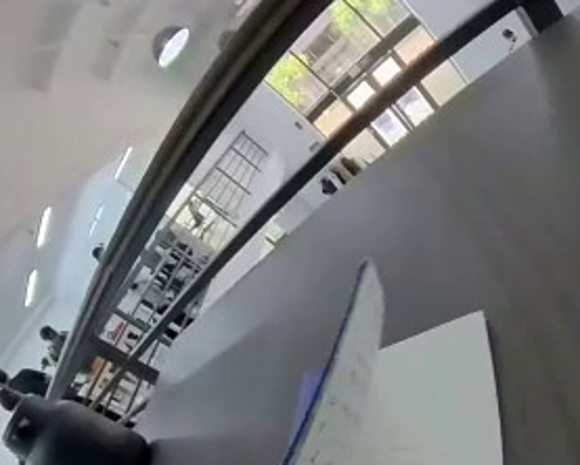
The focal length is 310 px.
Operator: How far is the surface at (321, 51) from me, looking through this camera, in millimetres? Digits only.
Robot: 6963
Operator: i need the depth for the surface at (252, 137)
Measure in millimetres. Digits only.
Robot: 7487
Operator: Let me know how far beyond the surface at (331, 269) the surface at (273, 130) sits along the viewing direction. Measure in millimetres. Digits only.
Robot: 7104
